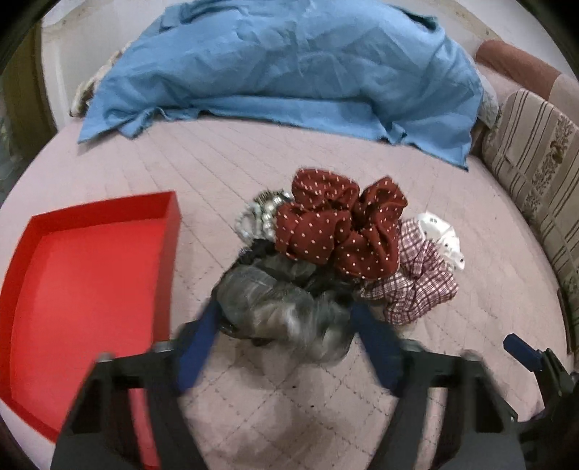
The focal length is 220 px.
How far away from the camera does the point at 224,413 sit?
0.364 ft

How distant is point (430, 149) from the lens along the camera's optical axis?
40.1 cm

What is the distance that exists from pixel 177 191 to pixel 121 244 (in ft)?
0.306

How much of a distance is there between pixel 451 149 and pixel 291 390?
58.6 cm

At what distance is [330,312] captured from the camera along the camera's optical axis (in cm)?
10.0

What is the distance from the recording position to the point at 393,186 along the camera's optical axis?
14.5cm

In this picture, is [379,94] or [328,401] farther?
[379,94]

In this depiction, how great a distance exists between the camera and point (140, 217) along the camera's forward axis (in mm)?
193

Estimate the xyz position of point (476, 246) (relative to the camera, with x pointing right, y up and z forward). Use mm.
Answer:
(274, -6, 237)

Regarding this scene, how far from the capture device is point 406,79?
0.325 m

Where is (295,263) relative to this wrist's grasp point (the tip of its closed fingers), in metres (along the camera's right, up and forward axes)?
(0.005, 0.021, 0.009)

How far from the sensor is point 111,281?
150mm

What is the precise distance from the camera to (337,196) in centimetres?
14.8

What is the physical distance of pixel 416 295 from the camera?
0.143 metres

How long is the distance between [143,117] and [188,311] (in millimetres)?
396

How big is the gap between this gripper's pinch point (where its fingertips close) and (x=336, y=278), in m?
0.034

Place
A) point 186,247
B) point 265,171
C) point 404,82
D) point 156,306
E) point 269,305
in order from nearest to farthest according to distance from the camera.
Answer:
point 269,305 → point 156,306 → point 186,247 → point 265,171 → point 404,82

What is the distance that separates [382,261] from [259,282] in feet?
0.250

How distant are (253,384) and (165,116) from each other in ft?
1.581

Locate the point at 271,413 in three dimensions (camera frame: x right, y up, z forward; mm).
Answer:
(-11, -115, 116)

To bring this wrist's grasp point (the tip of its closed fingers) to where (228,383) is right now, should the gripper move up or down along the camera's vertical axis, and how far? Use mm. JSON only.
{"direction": "down", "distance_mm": 62}

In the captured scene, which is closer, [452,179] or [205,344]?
[205,344]

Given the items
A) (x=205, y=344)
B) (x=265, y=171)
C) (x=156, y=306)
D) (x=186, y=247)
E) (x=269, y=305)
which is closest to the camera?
(x=205, y=344)

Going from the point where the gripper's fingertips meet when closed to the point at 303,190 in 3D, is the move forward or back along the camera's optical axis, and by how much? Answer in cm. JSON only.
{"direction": "forward", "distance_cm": 2.3}

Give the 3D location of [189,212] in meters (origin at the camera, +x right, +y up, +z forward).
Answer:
(-0.104, 0.030, 0.216)

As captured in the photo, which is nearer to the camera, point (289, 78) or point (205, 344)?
point (205, 344)

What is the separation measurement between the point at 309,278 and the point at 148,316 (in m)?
0.128
